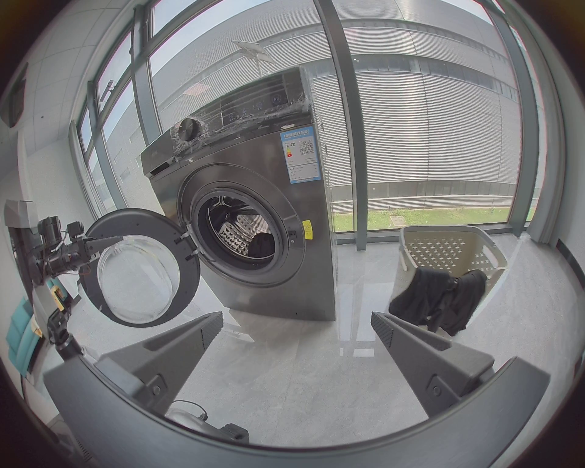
point (x=278, y=116) distance from lens ... 10 in
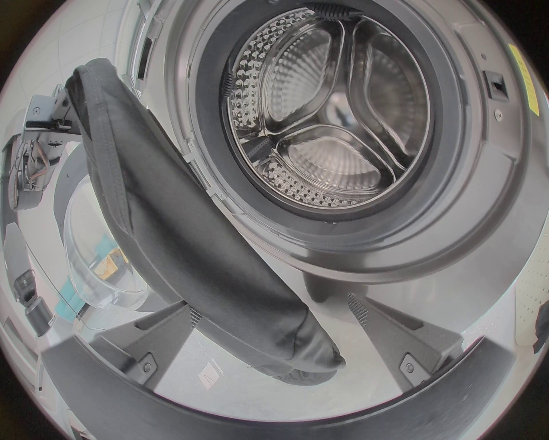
point (x=382, y=243) distance from lens ... 6 in
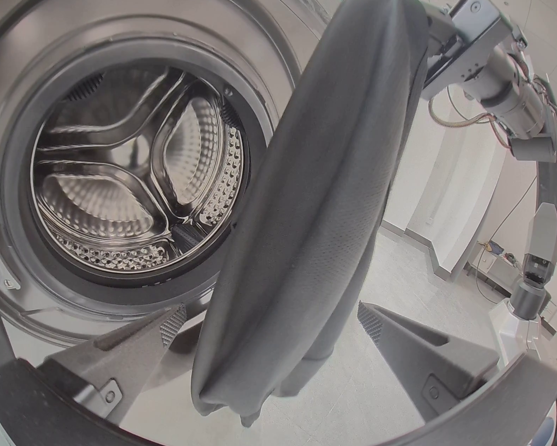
point (x=402, y=209) distance from lens ... 78 in
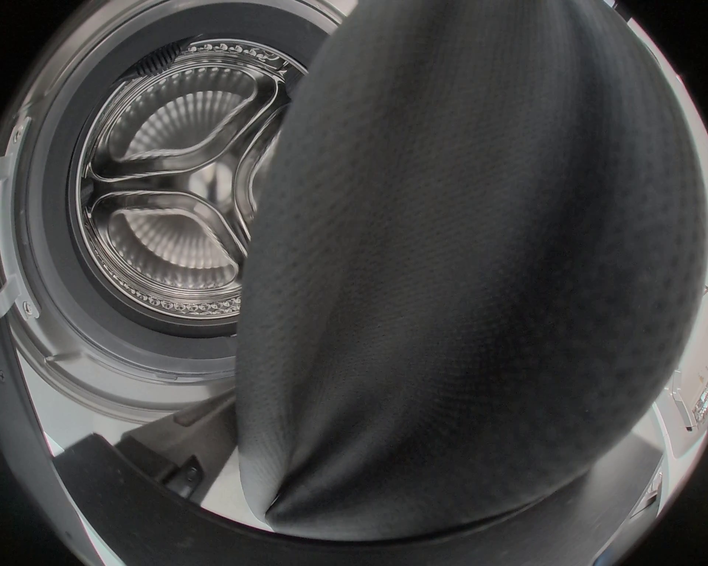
point (x=252, y=127) distance from lens ... 11 in
